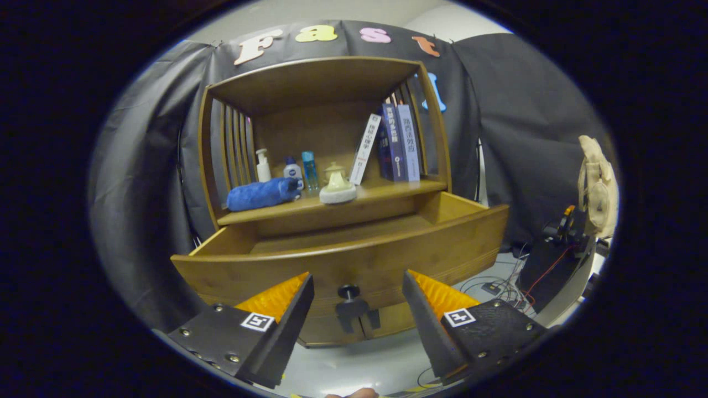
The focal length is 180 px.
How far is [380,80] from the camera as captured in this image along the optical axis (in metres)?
0.428

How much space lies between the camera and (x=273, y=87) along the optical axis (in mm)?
361

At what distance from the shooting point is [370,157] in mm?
663

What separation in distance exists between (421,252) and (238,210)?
40.4 cm

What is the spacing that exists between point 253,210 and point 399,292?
0.354 meters

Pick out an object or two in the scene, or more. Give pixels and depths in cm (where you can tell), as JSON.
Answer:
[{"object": "wooden cabinet", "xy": [326, 99], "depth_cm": 55.4}, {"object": "pale lidded pot", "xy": [334, 169]}, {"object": "countertop", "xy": [381, 192], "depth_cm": 37.9}, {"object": "rolled blue cloth", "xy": [262, 193], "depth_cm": 36.9}]

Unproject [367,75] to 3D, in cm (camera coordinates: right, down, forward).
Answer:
(2.8, -43.8, 39.1)

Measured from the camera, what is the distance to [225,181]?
1.264ft

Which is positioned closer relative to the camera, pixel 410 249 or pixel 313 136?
pixel 410 249

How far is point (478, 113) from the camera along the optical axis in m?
0.820

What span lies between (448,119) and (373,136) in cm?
60.7

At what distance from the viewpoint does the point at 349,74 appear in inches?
14.93

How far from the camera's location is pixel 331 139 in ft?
2.091

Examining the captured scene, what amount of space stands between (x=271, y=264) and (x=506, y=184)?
50.69 inches

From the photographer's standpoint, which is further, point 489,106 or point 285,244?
point 489,106

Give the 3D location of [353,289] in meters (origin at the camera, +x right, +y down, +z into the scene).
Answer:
(-0.005, 0.120, 0.206)

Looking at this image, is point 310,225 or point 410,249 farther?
point 310,225

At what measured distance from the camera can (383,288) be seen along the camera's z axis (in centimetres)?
22.2
